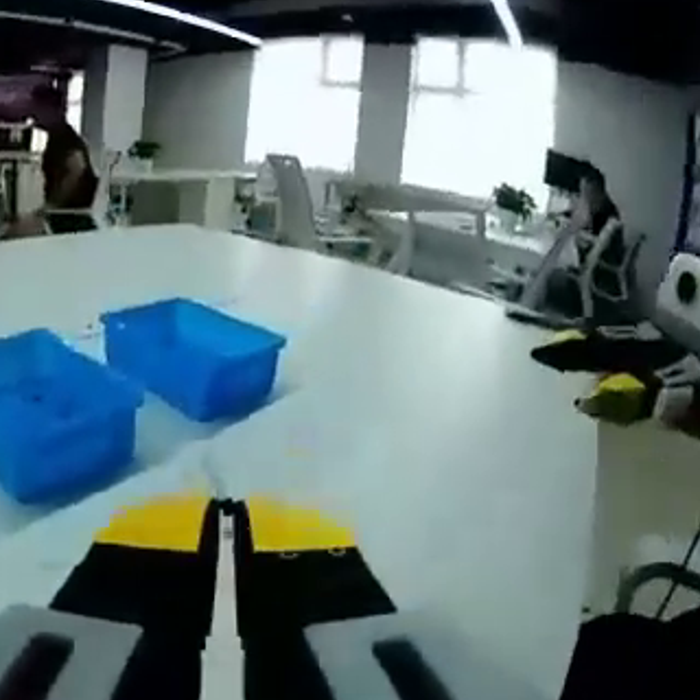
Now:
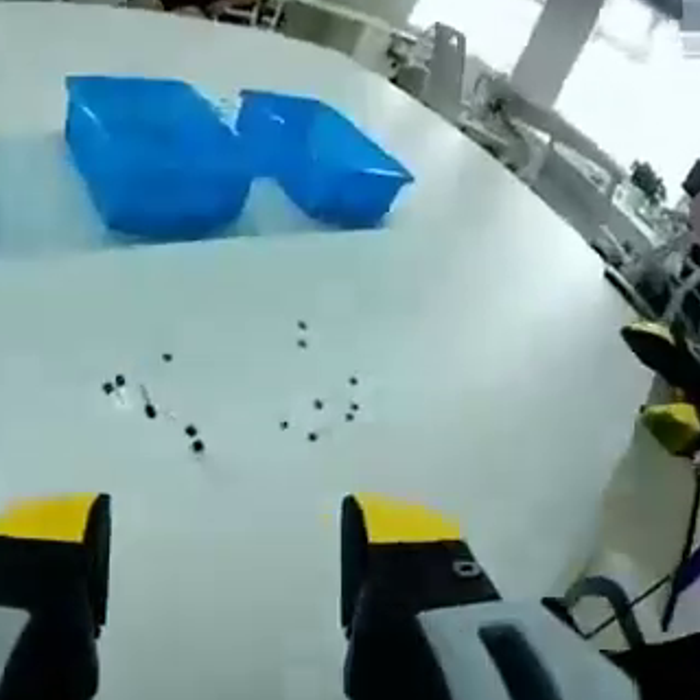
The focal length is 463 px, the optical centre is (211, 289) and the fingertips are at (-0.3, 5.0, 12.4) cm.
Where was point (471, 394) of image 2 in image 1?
[417, 508]
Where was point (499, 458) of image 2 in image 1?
[470, 549]
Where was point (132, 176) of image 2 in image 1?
[24, 447]
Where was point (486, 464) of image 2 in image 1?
[459, 563]
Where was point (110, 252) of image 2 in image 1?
[29, 527]
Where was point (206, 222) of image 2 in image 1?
[108, 467]
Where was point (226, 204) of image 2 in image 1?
[119, 444]
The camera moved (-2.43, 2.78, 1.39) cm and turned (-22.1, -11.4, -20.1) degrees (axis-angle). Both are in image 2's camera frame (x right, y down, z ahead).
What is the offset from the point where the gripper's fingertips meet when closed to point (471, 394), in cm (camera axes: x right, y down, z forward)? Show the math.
In image 1: (417, 508)
Lens distortion: too large to triangulate
Depth by eye ≈ 29.0 cm
Right of the camera ≈ 18.8 cm
Down from the camera ≈ 7.6 cm
From the fingertips = (right, down, depth) - fingertips = (18.8, 7.6, 29.0) - (-0.3, 5.0, 12.4) = (19.1, 2.6, 16.6) cm
Between the fingers? no
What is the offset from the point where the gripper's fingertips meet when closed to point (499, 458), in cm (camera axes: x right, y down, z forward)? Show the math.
In image 1: (470, 549)
Lens distortion: too large to triangulate
Depth by eye ≈ 25.2 cm
Right of the camera ≈ 19.4 cm
Down from the camera ≈ 11.4 cm
From the fingertips = (right, down, depth) - fingertips = (19.4, 11.4, 25.2) - (-0.3, 5.0, 12.4) = (19.7, 6.4, 12.8) cm
Between the fingers? no
